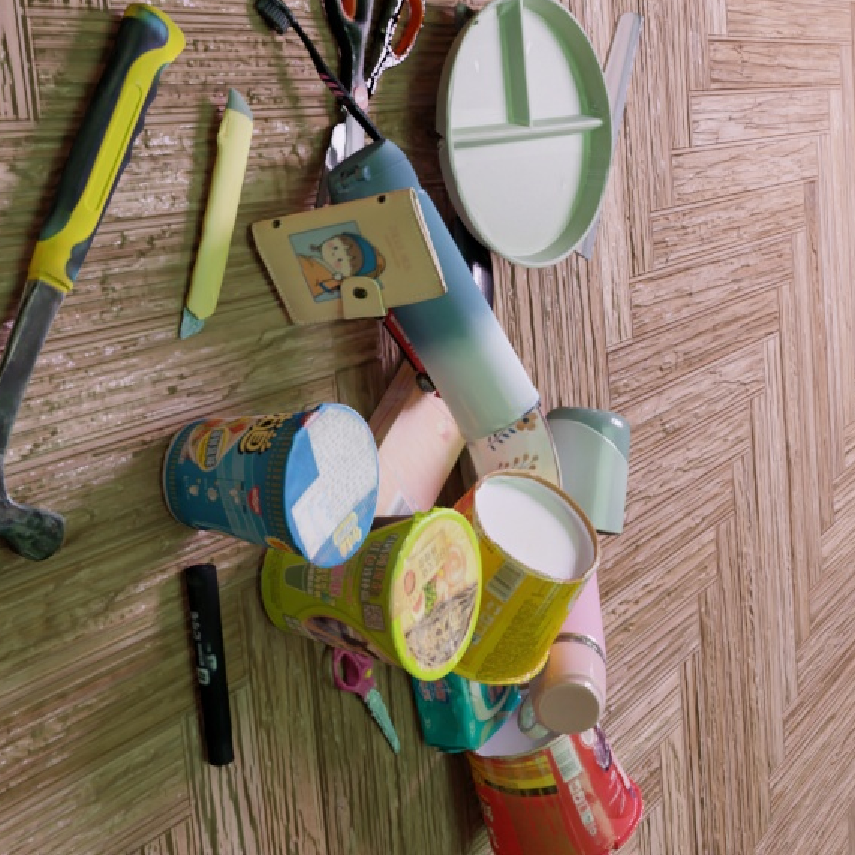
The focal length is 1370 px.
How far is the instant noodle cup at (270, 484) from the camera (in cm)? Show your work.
Opposite edges: (161, 484), (379, 484)
Physical size parallel to the image plane ≈ 13.6 cm
Size in pixels = 379 - 161 = 218 px
Depth = focal length * physical size / size in pixels = 1370 * 13.6 / 218 = 85.5 cm
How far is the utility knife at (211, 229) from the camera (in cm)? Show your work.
Opposite edges: (241, 94), (194, 334)
Physical size parallel to the image plane ≈ 15.8 cm
Size in pixels = sqrt((241 - 194)^2 + (334 - 94)^2) = 245 px
Depth = focal length * physical size / size in pixels = 1370 * 15.8 / 245 = 88.4 cm
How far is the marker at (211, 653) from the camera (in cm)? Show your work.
Opposite edges: (198, 564), (222, 766)
Physical size parallel to the image plane ≈ 13.0 cm
Size in pixels = sqrt((222 - 198)^2 + (766 - 564)^2) = 203 px
Depth = focal length * physical size / size in pixels = 1370 * 13.0 / 203 = 87.7 cm
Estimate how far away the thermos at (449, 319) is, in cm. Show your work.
Opposite edges: (351, 154), (505, 430)
Physical size parallel to the image plane ≈ 22.4 cm
Size in pixels = sqrt((505 - 351)^2 + (430 - 154)^2) = 316 px
Depth = focal length * physical size / size in pixels = 1370 * 22.4 / 316 = 97.1 cm
